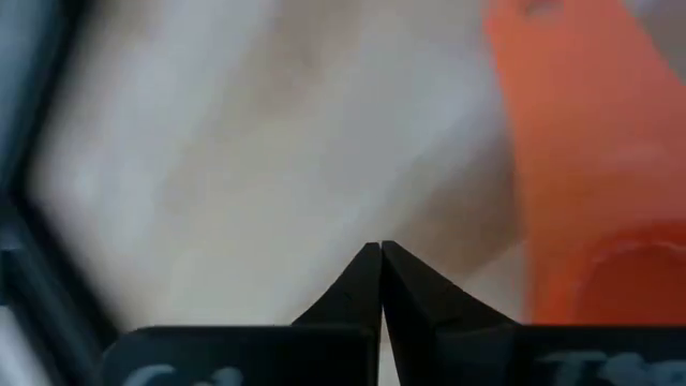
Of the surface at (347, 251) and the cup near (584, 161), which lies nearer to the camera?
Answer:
Going with the cup near (584, 161).
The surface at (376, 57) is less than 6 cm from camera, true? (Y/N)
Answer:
N.
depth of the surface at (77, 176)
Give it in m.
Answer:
Somewhere near 0.222 m.
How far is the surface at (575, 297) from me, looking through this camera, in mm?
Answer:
The depth is 108 mm.
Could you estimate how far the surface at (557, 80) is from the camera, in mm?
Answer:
I'd say 106 mm.
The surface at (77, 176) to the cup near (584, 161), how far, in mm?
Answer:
The distance is about 272 mm.
